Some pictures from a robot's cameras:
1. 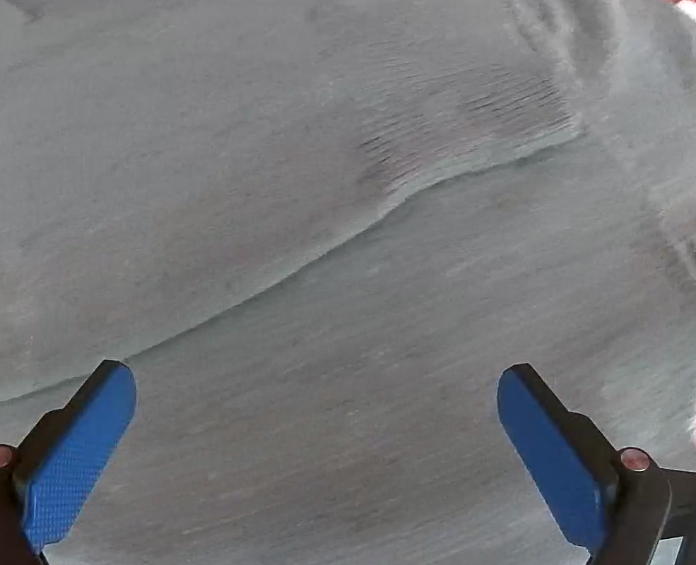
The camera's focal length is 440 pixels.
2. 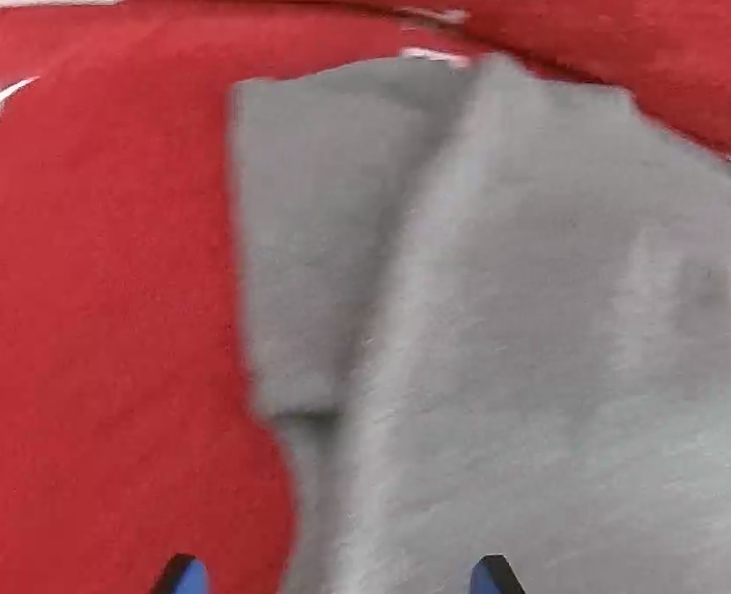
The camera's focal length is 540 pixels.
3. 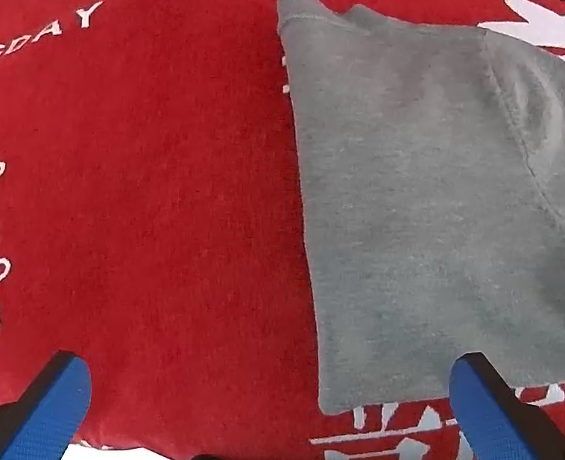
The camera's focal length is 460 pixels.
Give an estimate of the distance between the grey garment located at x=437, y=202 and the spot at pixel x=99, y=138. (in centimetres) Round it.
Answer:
Looks like 28 centimeters.
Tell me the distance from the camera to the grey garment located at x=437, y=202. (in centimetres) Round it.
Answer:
Its depth is about 29 centimeters.
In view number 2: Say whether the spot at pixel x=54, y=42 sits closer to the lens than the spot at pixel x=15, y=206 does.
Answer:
No
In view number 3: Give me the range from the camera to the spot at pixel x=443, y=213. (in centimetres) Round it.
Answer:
The camera is 29 centimeters from the spot at pixel x=443, y=213.
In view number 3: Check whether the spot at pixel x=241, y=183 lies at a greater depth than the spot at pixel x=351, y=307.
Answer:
Yes
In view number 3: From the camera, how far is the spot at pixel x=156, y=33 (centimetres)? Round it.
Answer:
Its depth is about 39 centimeters.
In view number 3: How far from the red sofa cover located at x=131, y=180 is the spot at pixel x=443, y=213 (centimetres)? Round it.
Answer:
Best guess: 25 centimeters.
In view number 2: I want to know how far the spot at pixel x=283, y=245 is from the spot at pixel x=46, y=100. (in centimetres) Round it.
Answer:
The distance is about 14 centimeters.
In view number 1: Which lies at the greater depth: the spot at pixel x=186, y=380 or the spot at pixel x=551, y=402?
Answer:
Looks like the spot at pixel x=186, y=380.
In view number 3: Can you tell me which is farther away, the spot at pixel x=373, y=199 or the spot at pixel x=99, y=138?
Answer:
The spot at pixel x=99, y=138 is the farther one.
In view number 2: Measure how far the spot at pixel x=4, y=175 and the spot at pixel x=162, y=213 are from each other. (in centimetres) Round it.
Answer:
Roughly 8 centimeters.
